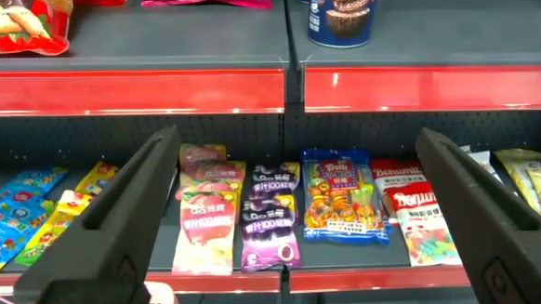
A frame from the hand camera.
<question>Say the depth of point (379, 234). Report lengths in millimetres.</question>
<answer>573 mm</answer>
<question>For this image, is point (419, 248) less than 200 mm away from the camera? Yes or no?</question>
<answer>No</answer>
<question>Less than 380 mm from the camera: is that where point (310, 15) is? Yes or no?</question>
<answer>Yes</answer>
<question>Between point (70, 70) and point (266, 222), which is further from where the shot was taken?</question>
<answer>Point (266, 222)</answer>
